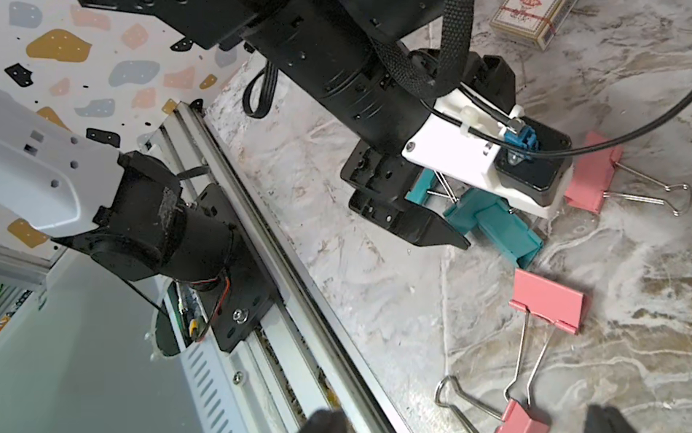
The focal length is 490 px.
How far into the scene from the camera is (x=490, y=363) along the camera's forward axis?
0.332m

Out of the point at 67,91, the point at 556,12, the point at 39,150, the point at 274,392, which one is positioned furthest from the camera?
the point at 67,91

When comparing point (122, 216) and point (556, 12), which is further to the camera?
point (122, 216)

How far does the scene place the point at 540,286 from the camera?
1.016ft

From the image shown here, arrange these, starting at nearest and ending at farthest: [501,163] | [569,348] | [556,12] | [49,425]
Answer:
[501,163] → [569,348] → [556,12] → [49,425]

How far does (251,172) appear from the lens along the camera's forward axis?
1.989 ft

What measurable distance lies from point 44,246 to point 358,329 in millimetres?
584

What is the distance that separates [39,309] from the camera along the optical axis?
78.9 centimetres

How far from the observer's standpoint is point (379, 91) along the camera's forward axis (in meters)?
0.259

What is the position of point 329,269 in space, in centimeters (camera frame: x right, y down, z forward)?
(-0.9, 4.2, 46.7)

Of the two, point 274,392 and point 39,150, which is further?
point 274,392

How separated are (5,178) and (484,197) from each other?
0.332 metres

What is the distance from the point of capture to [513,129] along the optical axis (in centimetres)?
23.1

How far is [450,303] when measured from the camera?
1.212 feet

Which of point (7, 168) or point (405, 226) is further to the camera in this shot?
point (7, 168)

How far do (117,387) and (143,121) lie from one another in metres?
0.350

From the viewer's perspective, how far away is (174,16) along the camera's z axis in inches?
8.56

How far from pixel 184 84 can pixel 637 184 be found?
66.3cm

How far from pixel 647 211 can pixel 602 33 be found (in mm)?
155

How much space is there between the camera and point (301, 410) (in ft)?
1.450

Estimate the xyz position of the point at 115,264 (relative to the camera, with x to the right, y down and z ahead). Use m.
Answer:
(-0.185, 0.034, 0.483)

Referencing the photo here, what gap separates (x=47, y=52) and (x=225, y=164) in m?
0.260

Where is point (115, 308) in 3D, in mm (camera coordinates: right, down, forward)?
(-253, 94, 670)
